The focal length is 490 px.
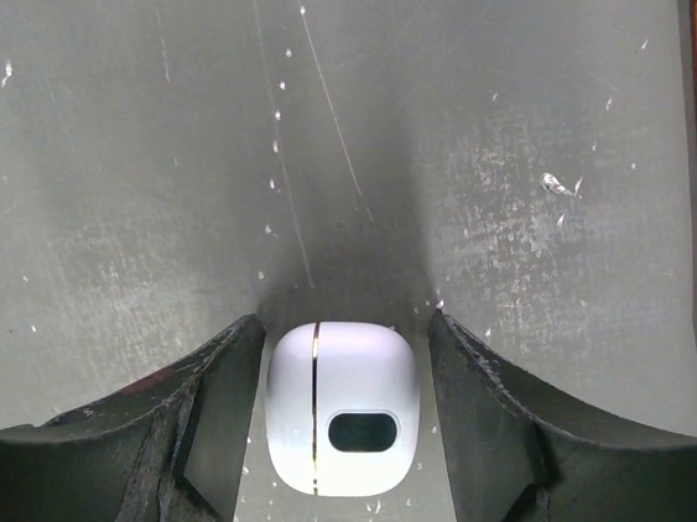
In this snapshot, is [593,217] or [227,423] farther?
[593,217]

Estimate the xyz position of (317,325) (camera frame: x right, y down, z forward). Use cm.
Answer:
(-0.9, 1.9, 14.2)

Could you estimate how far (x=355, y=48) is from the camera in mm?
134

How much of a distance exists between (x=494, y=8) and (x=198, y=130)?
8.9cm

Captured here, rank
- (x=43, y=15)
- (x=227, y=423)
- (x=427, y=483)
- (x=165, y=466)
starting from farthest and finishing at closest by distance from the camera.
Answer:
(x=427, y=483), (x=43, y=15), (x=227, y=423), (x=165, y=466)

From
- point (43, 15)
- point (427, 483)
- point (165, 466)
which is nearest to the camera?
point (165, 466)

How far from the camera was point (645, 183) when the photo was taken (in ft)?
0.458

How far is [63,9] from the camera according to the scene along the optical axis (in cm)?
13.4

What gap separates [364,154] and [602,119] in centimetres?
6.8

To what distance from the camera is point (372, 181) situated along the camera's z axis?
0.142 meters

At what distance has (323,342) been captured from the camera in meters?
0.136

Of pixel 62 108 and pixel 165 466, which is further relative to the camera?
pixel 62 108

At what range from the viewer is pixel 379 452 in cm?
13.5

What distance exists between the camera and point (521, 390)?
0.088 metres

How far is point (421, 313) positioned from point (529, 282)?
3.4 cm

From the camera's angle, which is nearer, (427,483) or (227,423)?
(227,423)

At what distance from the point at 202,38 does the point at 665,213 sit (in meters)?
0.143

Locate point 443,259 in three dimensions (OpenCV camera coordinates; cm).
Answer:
(2.9, -0.1, 14.7)

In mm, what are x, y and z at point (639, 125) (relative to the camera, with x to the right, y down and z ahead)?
(83, -39, 136)

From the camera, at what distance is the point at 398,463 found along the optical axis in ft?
0.451

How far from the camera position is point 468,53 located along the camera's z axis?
133 mm

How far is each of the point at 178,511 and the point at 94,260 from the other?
0.317 ft

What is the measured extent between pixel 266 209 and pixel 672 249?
123 mm
